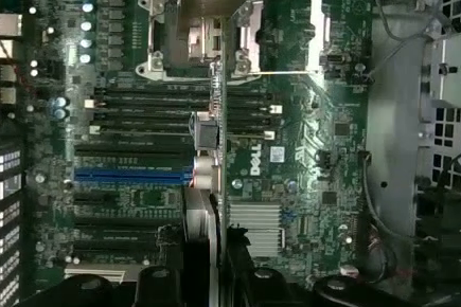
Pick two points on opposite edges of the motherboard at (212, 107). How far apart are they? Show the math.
Actual size ≈ 29.8 cm
Edges: (2, 107), (366, 107)
Size in pixels = 366 - 2 = 364 px
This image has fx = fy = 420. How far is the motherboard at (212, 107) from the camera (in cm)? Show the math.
Depth = focal length × actual size / size in pixels = 420 × 29.8 / 364 = 34.4 cm
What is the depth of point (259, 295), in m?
0.098
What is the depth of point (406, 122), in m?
0.362
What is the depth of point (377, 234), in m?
0.352
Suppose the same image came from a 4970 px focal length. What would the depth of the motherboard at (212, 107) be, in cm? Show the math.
Depth = focal length × actual size / size in pixels = 4970 × 29.8 / 364 = 406.9 cm
